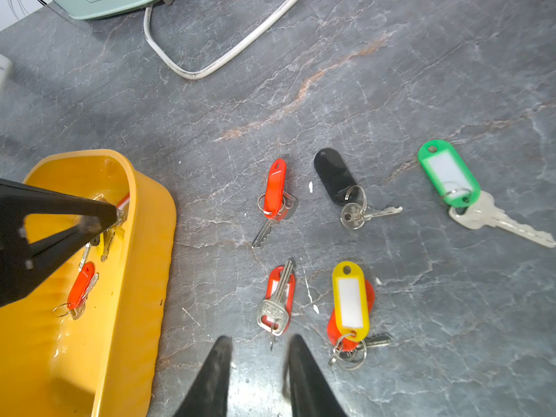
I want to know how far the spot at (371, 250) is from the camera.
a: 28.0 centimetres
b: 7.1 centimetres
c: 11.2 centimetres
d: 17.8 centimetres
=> d: 17.8 centimetres
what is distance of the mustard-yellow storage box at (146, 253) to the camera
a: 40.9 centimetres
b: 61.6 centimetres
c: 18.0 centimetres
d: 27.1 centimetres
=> c: 18.0 centimetres
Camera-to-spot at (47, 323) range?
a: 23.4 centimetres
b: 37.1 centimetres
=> a: 23.4 centimetres
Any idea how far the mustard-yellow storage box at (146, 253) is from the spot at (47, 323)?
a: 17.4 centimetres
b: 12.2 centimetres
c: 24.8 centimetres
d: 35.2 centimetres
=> a: 17.4 centimetres
